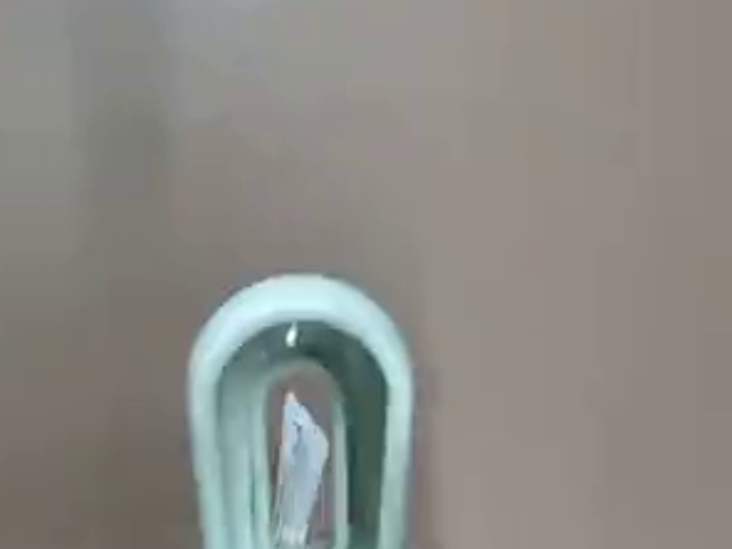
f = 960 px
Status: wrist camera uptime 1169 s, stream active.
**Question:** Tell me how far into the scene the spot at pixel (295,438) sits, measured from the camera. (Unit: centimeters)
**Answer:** approximately 21.9 centimeters

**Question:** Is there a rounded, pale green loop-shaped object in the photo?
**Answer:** Yes, there is.

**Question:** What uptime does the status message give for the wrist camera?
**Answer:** 1169 s

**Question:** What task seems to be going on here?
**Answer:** The task isn't clear, as only a pale green loop-shaped object and a whitish piece within its opening are in view.

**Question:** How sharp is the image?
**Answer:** The image is blurry and low in detail, especially the background.

